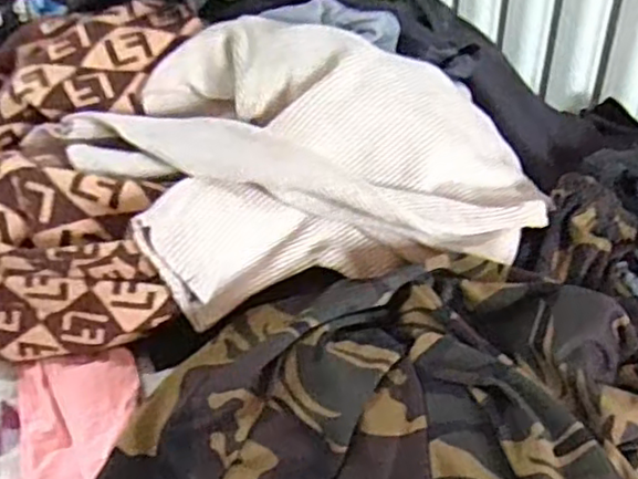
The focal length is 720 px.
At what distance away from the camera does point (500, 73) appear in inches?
35.63

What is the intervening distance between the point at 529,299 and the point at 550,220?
12.7 centimetres

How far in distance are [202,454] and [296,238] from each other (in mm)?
199

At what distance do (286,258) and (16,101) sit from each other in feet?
0.935

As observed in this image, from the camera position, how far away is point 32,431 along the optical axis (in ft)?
1.874

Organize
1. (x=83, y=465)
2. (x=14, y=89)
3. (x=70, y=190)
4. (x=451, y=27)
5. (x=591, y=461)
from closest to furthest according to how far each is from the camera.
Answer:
1. (x=591, y=461)
2. (x=83, y=465)
3. (x=70, y=190)
4. (x=14, y=89)
5. (x=451, y=27)

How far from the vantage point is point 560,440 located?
1.592ft

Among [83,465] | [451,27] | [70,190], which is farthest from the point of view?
[451,27]

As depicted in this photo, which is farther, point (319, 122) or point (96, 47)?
point (96, 47)

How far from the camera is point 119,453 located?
52.5 cm

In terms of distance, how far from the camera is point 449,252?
1.955ft

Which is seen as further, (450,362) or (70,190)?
(70,190)

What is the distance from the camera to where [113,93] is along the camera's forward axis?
2.275 feet

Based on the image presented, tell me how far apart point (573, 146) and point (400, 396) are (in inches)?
21.14

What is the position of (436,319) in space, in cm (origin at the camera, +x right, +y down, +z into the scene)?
(9.5, 6.4, 57.2)

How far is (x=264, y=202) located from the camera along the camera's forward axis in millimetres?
613

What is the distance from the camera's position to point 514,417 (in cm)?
48.8

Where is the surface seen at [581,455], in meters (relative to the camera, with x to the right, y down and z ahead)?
(0.181, 0.149, 0.476)

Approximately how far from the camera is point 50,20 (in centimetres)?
73.5

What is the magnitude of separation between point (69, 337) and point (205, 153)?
18.5 centimetres

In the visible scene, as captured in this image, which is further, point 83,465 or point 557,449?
point 83,465

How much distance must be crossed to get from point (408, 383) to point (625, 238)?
31.6 centimetres

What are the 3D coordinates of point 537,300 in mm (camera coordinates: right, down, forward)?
(172, 48, 550)
